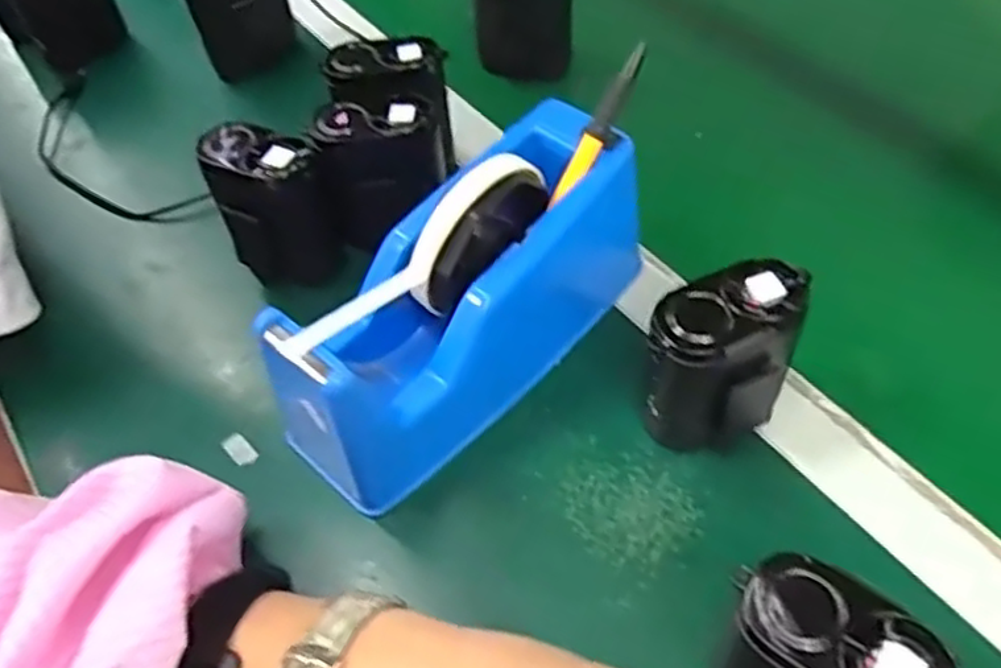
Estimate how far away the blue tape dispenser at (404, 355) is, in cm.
38.6
